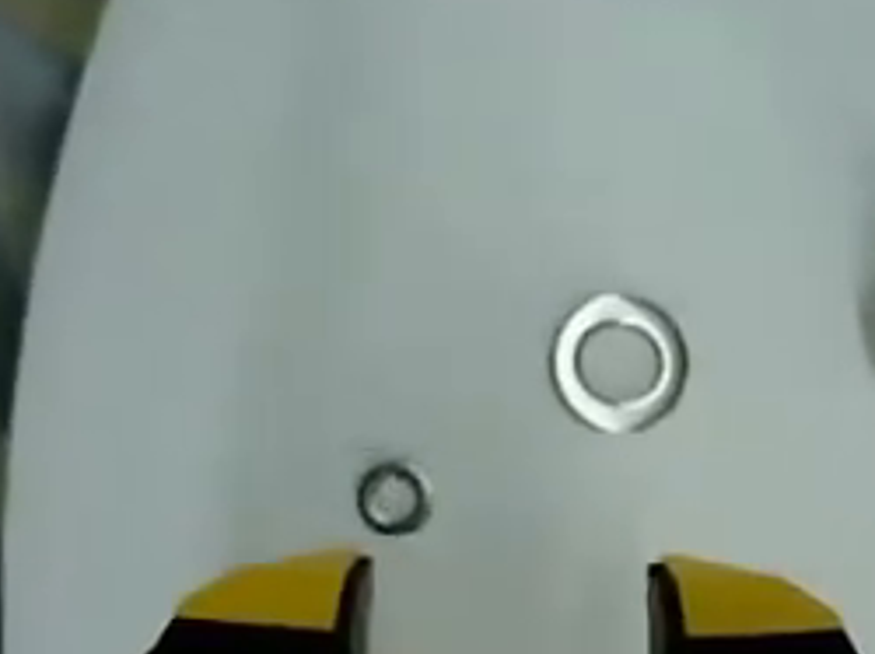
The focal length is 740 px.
Q: Find the distance between the small washer at <610, 313> and the camera. Use cm. Reply in plain English.
A: The depth at the small washer at <610, 313> is 19.1 centimetres.
Q: Wider than 6 centimetres? I mean the small washer at <610, 313>.
A: no
